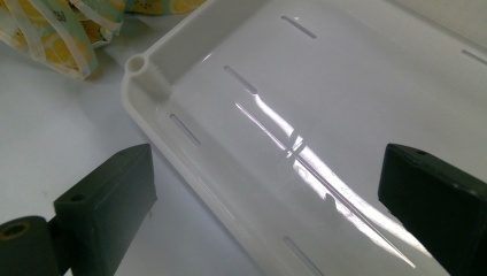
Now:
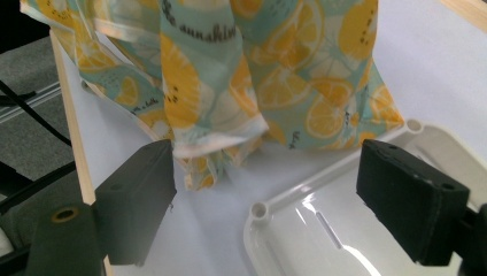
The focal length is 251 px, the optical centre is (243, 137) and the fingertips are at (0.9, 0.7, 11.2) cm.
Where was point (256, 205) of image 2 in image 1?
[133, 60]
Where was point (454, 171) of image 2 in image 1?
out of view
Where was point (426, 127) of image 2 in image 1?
out of view
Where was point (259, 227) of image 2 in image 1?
[157, 98]
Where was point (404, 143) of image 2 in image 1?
out of view
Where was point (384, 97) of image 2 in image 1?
out of view
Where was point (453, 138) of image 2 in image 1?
out of view
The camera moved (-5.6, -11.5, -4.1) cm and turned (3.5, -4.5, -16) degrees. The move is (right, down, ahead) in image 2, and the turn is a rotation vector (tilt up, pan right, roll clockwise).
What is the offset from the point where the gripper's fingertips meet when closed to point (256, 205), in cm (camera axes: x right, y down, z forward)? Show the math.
Same point in image 1: (133, 60)
Lens distortion: small
With the camera's turn undone = (133, 60) rotated by (-3.5, 4.5, 16) degrees = (179, 55)
Shift in y = 55 − 205 = -150 px
Pixels from centre = 55 − 137 = -82 px
Depth = (focal length × move down − pixels from centre × move ahead) ÷ shift = (251 × (-11.5) − (-82) × (-4.1)) ÷ (-150) = (-2886.5 − 336.2) ÷ (-150) = -3222.7 ÷ (-150) = 21.5 cm
Right of the camera = (x − centre x) × depth ÷ focal length = (256 − 243) × 21.5 ÷ 251 = 1.1 cm
Down from the camera = (y − centre y) × depth ÷ focal length = (205 − 137) × 21.5 ÷ 251 = 5.8 cm
From the fingertips = (right, down, depth) − fingertips = (1.1, 5.8, 21.5) − (0.9, 0.7, 11.2) = (0.2, 5.1, 10.3) cm
Between the fingers? no
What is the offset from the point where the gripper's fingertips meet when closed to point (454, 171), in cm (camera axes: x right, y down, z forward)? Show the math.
Same point in image 1: out of view, so can't triangulate
Estimated depth ≈ 23.0 cm
Right of the camera ≈ 19.6 cm
Down from the camera ≈ 3.2 cm
From the fingertips = (right, down, depth) − fingertips = (19.6, 3.2, 23.0) − (0.9, 0.7, 11.2) = (18.7, 2.5, 11.8) cm
Between the fingers? no
